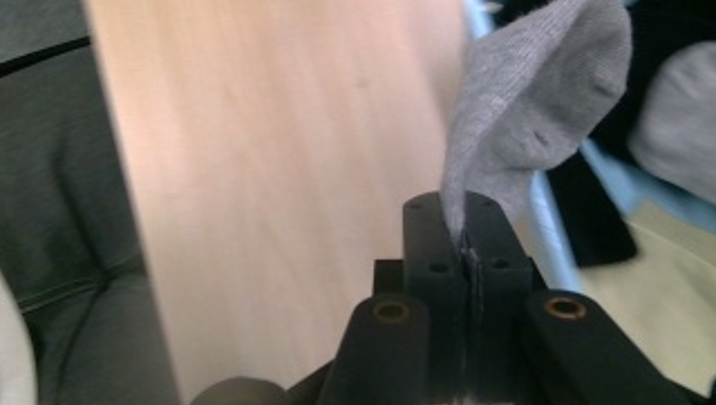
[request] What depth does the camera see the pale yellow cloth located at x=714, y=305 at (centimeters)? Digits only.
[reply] 22.6
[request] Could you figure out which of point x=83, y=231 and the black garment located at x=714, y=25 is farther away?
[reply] point x=83, y=231
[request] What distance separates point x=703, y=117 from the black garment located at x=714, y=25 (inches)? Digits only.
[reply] 2.2
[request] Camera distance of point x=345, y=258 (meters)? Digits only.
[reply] 0.275
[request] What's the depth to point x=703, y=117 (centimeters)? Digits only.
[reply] 21.5
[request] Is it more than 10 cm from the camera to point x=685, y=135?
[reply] Yes.
